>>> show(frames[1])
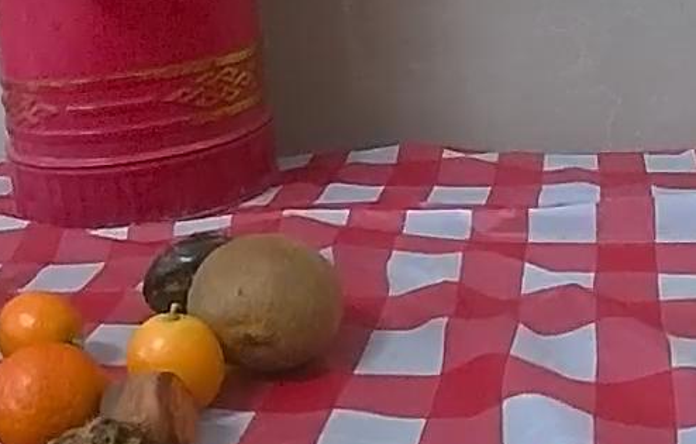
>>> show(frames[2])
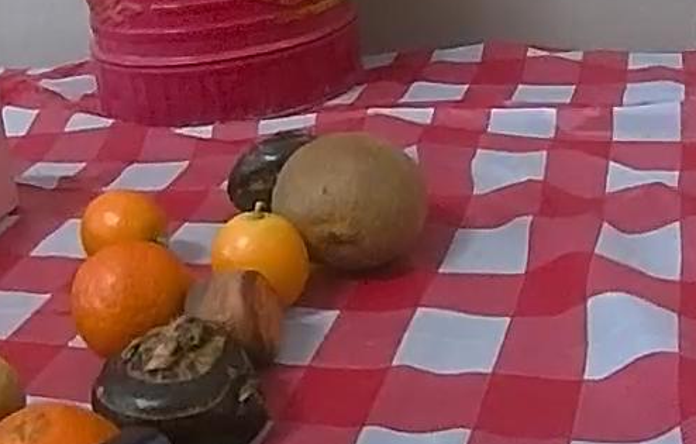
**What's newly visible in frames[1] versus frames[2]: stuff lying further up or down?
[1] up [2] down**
[1]

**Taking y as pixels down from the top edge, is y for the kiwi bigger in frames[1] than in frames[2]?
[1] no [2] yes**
[2]

